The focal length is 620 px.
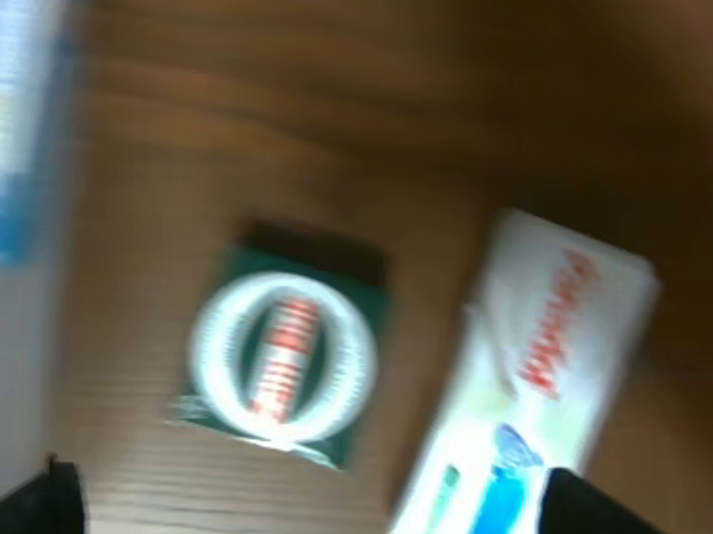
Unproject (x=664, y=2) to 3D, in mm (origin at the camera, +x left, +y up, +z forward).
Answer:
(-122, 105, 257)

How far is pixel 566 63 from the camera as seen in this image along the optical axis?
0.250 metres

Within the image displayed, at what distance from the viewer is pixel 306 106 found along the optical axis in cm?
23.7

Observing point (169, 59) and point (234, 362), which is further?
point (169, 59)

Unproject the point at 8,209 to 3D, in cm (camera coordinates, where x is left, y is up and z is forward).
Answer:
(11.9, 2.0, 20.3)

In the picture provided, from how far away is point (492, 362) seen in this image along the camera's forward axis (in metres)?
0.209

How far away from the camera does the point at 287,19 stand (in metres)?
0.239

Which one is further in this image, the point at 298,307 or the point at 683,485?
the point at 683,485

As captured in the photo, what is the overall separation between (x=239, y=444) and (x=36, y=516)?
0.153 m

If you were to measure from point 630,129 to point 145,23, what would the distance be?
19.3 centimetres

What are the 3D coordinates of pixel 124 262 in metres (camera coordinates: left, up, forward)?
(0.087, 0.002, 0.224)

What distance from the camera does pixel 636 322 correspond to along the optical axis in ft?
0.727

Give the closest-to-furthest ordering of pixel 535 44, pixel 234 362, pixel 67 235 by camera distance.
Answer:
pixel 234 362 → pixel 67 235 → pixel 535 44

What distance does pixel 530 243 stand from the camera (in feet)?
0.706

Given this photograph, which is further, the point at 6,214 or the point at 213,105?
the point at 213,105

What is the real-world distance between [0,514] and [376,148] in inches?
7.51

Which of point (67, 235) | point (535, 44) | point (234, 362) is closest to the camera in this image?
point (234, 362)

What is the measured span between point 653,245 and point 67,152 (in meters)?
0.227

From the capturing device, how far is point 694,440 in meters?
0.243

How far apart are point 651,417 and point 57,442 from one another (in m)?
0.224

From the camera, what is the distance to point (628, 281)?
21.5 centimetres

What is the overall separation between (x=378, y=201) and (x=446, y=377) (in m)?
0.071

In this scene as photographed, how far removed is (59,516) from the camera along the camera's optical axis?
0.082 metres
